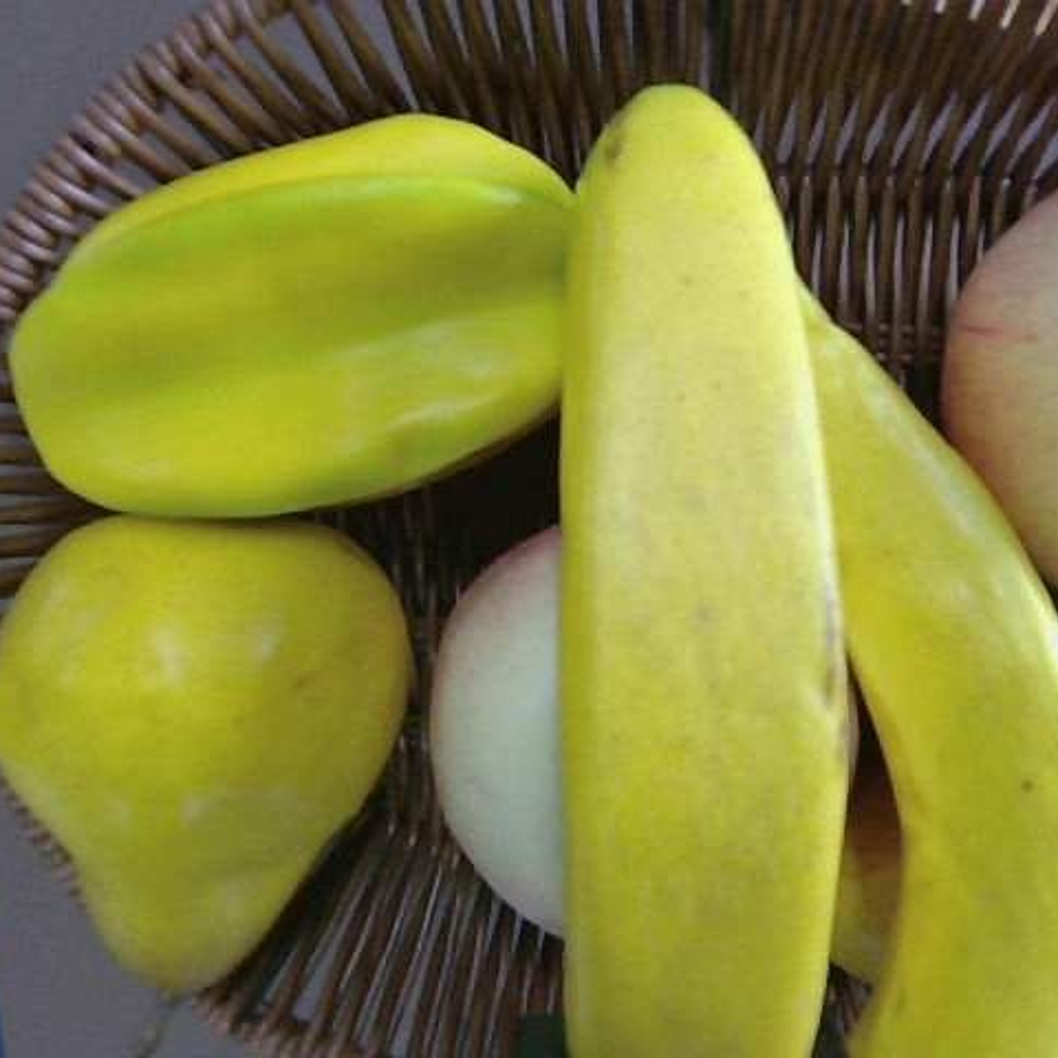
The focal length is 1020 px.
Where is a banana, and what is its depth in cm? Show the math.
Pixel: (704, 728)
Edges: (563, 573), (834, 571)
Apparent size = √((834 − 563)² + (573 − 571)²) = 271 px
Physical size ≈ 3.5 cm
Distance from the camera = focal length × physical size ÷ apparent size = 1020 × 3.5 ÷ 271 = 13.2 cm
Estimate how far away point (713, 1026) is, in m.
0.130
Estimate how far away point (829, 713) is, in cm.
12.9
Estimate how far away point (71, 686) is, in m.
0.159
